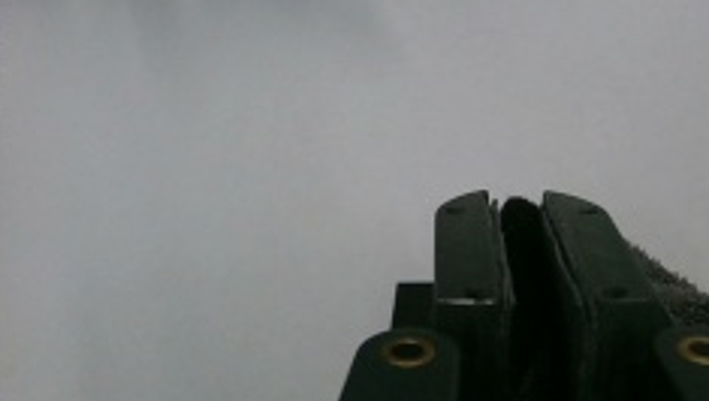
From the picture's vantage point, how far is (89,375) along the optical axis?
0.509 ft

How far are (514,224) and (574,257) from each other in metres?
0.036

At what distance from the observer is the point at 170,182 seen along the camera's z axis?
180 millimetres

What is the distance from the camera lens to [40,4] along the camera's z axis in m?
0.227

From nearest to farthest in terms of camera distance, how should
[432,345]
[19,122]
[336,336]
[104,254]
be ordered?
1. [432,345]
2. [336,336]
3. [104,254]
4. [19,122]

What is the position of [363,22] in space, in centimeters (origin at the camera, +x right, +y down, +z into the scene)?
(0.3, -5.4, 20.0)

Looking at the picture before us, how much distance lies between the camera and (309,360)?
0.483 ft

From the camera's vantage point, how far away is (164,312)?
160mm

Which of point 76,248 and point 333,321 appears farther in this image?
point 76,248

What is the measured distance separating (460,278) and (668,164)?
0.100 metres

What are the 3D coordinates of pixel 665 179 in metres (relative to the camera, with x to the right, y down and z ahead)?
(0.077, -0.005, 0.153)

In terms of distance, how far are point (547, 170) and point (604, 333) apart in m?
0.094

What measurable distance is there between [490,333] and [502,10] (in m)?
0.140

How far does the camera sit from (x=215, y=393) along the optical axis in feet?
0.484

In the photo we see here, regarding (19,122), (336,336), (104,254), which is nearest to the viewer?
(336,336)

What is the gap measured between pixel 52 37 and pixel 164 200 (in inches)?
3.08

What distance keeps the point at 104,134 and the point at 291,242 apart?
0.067 m

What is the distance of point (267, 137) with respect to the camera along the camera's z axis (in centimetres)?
18.3

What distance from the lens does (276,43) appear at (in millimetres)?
201

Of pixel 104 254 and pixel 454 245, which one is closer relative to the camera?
pixel 454 245

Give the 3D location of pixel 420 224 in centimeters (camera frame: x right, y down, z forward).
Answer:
(1.7, 0.6, 16.0)

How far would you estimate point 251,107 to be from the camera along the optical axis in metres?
0.189

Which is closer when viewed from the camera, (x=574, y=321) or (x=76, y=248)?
(x=574, y=321)
